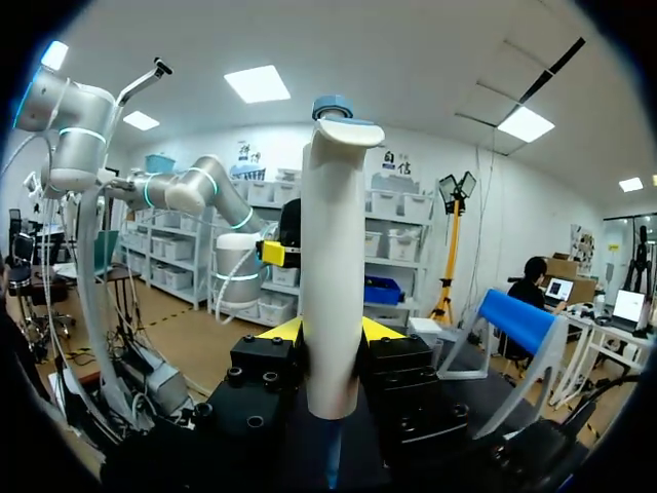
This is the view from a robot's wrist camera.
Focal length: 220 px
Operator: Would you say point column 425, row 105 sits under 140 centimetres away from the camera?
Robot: No.
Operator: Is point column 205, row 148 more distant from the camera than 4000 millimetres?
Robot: No.
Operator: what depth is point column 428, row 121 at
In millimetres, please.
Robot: Looks like 2183 millimetres.
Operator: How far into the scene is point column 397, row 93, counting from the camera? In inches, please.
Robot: Approximately 71.0 inches.
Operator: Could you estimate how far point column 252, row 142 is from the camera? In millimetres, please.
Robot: The depth is 2738 millimetres.
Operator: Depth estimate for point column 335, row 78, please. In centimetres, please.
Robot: It's about 171.1 centimetres away.
